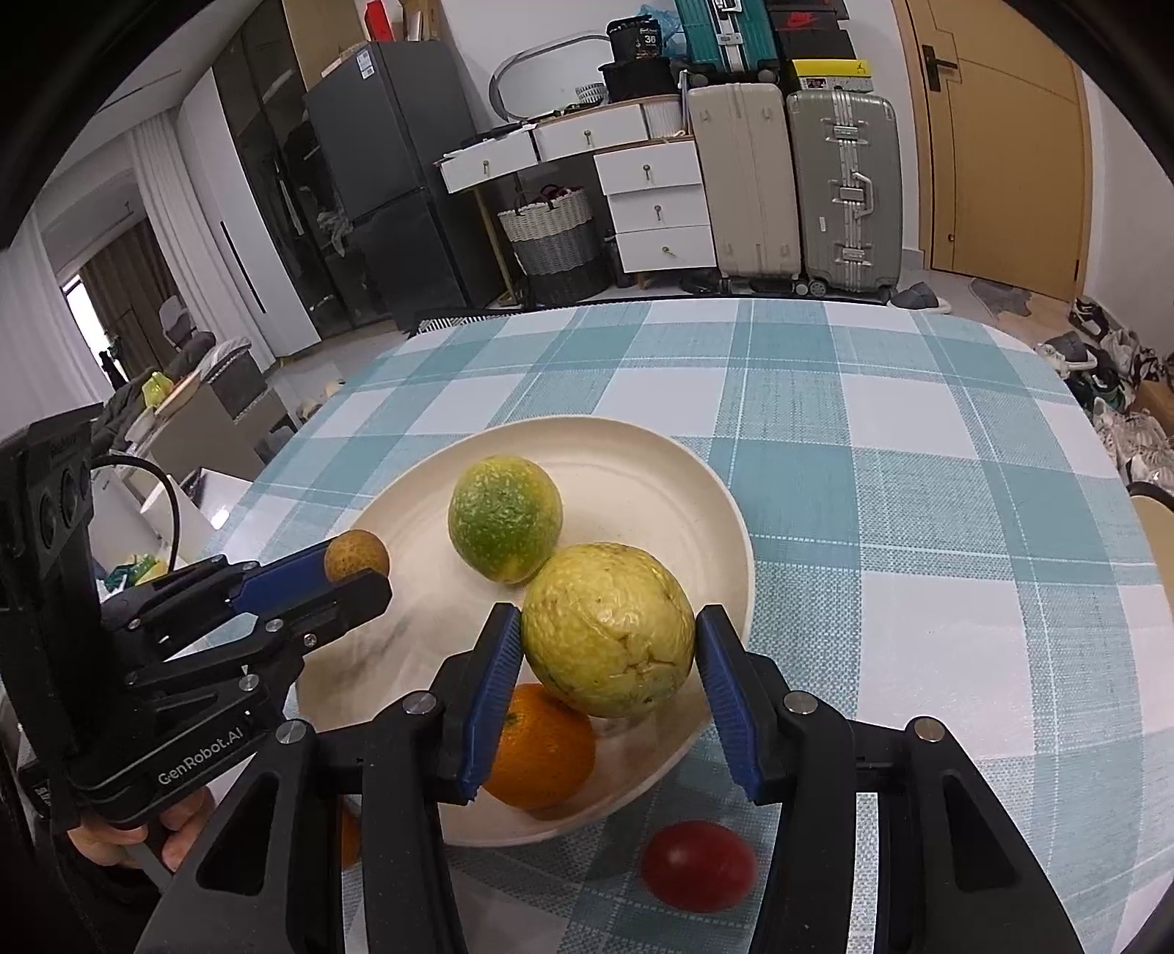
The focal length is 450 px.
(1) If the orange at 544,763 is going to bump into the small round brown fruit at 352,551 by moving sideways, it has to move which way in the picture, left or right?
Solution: Left.
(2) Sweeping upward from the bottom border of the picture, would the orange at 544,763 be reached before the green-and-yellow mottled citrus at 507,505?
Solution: Yes.
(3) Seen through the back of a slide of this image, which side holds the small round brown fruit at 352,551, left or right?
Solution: Right.
